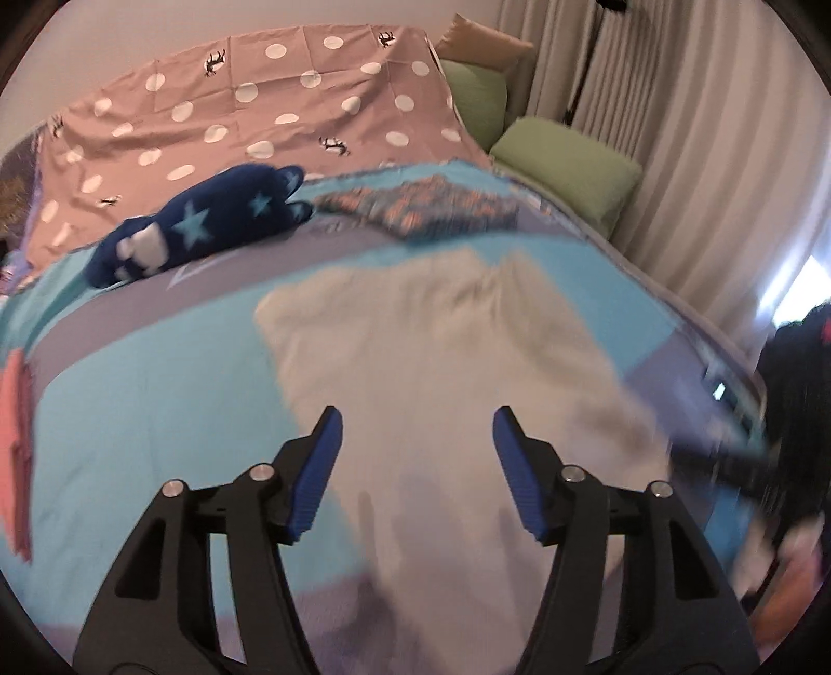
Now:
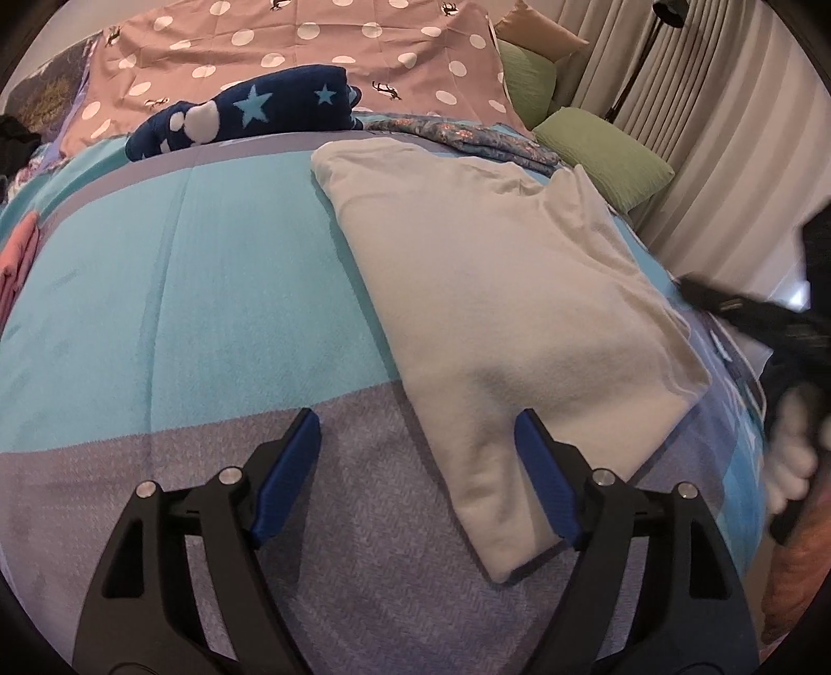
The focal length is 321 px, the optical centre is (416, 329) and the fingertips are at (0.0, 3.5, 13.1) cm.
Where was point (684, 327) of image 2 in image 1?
[640, 422]
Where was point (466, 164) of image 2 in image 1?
[415, 277]
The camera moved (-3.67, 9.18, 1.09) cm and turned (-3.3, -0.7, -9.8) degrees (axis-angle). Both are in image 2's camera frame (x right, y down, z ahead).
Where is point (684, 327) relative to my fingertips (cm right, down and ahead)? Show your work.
Same point in image 1: (640, 422)
Lens distortion: too large to triangulate
Depth by eye ~ 16.9 cm
Right of the camera ~ 19.2 cm
Down from the camera ~ -0.1 cm
Offset = (right, down, depth) - fingertips = (19.2, -0.1, 16.9) - (0.0, 3.5, 13.1) = (19.2, -3.6, 3.8) cm
Between the fingers? no
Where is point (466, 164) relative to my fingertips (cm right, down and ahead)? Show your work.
Same point in image 1: (415, 277)
Lens distortion: too large to triangulate
Depth by eye ~ 26.6 cm
Right of the camera ~ 4.7 cm
Down from the camera ~ -15.3 cm
Offset = (right, down, depth) - fingertips = (4.7, -15.3, 26.6) - (0.0, 3.5, 13.1) = (4.7, -18.8, 13.5) cm
Between the fingers? no
